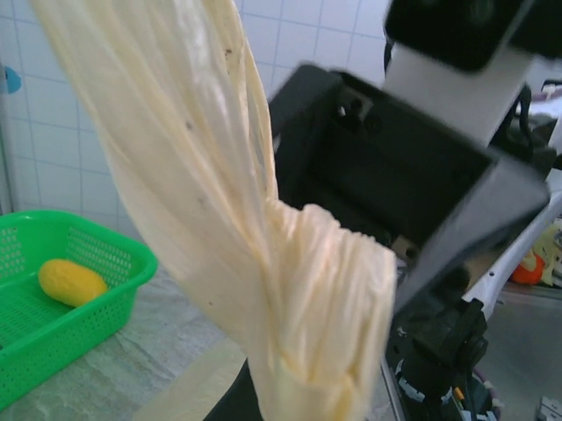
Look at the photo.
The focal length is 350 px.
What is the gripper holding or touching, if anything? It appears to be holding a piece of wrinkled, cream-coloured cloth-like or plastic-like material.
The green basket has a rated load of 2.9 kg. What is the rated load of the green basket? The green basket's rated load is 2.9 kg.
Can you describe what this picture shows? A crumpled cream-coloured material fills the foreground in front of black and white robot parts, with a green basket holding a yellow object on a counter and a white tiled wall behind.
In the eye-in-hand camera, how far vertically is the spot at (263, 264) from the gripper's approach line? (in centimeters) Up: 3.6 cm
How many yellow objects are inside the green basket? There is one yellow object in the green basket.
